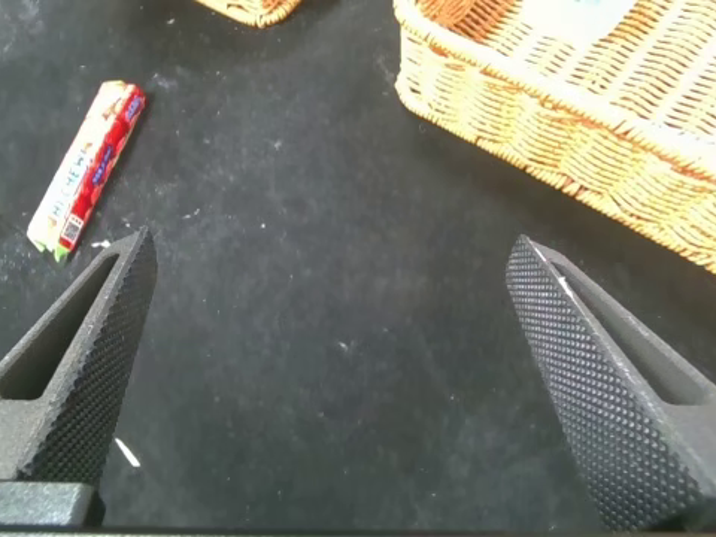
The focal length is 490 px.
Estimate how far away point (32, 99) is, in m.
0.387
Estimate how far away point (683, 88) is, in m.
0.269
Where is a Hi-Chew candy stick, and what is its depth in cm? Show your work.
Location: (61, 217)
Edge pixels: (45, 249), (126, 84)
Apparent size = √((126 - 45)² + (249 - 84)²) = 184 px
Physical size ≈ 13.0 cm
Distance = focal length · physical size / apparent size = 490 · 13.0 / 184 = 34.6 cm
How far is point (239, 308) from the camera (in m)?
0.287
